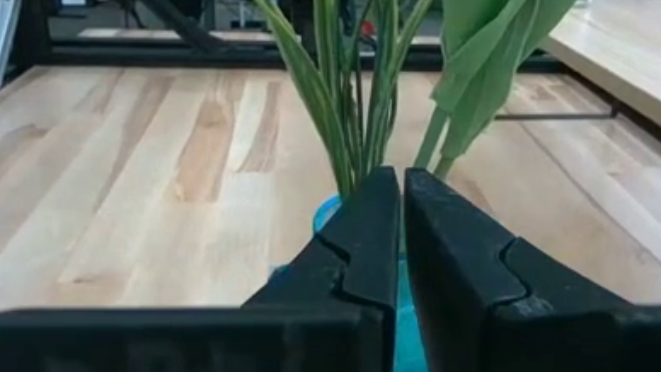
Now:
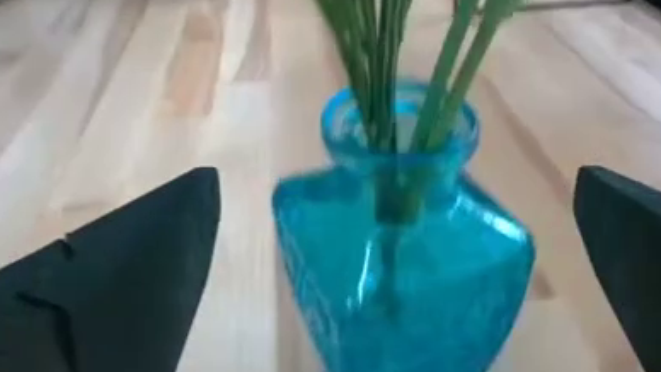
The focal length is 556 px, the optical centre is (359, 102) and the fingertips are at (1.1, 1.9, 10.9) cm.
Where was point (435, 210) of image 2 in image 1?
[401, 303]
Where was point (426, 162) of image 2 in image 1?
[396, 264]
